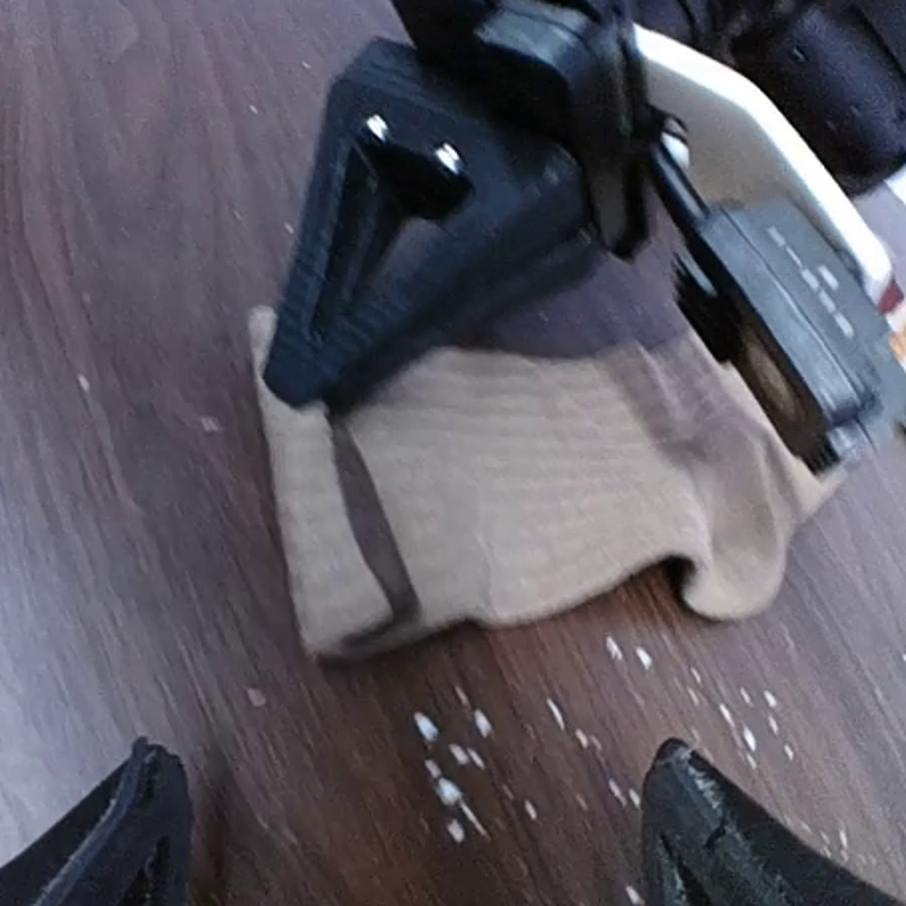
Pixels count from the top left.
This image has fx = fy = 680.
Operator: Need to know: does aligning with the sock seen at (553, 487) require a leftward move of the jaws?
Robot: no
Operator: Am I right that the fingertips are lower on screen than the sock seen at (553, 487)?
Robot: yes
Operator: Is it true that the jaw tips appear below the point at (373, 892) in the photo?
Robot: no
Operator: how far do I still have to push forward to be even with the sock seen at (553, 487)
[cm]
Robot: 9.0 cm
